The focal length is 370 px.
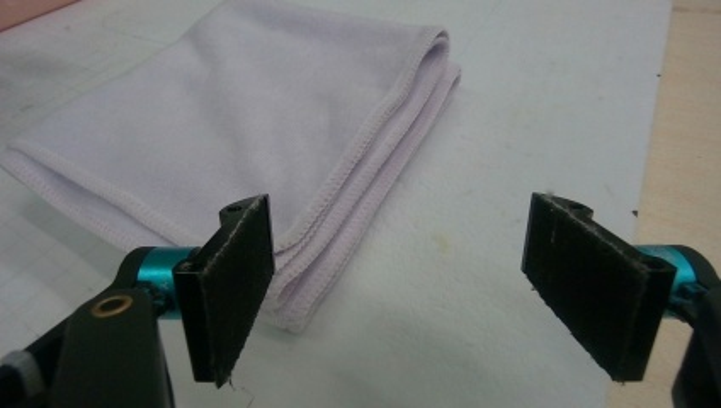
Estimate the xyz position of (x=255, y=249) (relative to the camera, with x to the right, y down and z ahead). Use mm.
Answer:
(-24, 11, 86)

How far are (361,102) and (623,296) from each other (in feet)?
0.453

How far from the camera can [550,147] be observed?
7.84 inches

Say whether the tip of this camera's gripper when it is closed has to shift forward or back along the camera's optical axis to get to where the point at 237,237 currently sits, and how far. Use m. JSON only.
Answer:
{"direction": "back", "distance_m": 0.035}

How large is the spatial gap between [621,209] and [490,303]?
0.082 metres

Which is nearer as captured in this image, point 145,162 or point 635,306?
point 635,306

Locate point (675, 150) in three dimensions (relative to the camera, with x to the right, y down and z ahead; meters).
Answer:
(0.187, -0.031, 0.217)

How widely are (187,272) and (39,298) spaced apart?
0.500ft

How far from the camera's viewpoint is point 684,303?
0.067 metres

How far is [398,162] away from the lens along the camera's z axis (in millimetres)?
187

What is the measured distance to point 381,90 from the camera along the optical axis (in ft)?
0.597

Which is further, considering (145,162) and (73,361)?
(145,162)

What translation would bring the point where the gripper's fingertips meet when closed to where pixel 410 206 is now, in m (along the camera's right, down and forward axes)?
(0.016, -0.005, 0.067)

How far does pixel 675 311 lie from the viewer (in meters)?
0.067

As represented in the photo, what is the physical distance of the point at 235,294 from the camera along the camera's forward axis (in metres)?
0.075

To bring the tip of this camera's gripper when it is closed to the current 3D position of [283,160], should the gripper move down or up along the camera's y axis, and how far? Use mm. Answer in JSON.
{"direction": "up", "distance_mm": 25}

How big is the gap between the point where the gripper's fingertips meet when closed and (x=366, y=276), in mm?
51

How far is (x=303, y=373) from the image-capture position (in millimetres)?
134

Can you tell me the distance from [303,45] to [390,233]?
126 mm

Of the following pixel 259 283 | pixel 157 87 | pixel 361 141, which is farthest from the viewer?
pixel 157 87

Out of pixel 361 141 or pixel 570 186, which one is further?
pixel 570 186

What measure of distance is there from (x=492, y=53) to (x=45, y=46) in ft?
1.276

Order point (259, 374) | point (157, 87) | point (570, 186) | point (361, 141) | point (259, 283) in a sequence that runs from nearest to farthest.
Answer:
1. point (259, 283)
2. point (259, 374)
3. point (361, 141)
4. point (570, 186)
5. point (157, 87)

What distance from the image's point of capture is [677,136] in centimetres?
22.4

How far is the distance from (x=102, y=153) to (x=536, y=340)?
20.1 centimetres

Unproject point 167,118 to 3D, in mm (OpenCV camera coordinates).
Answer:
(-98, -44, 188)

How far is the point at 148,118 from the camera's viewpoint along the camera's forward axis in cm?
18.8
